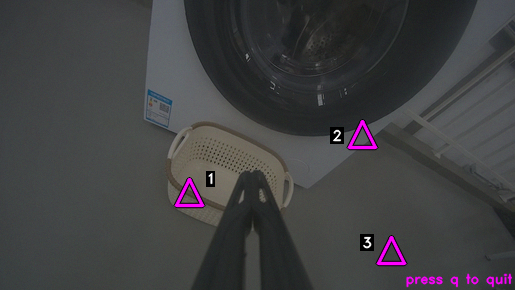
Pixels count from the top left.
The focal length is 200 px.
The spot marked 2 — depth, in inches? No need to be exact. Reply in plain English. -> Roughly 19 inches.
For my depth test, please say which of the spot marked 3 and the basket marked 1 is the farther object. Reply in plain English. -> The spot marked 3 is farther.
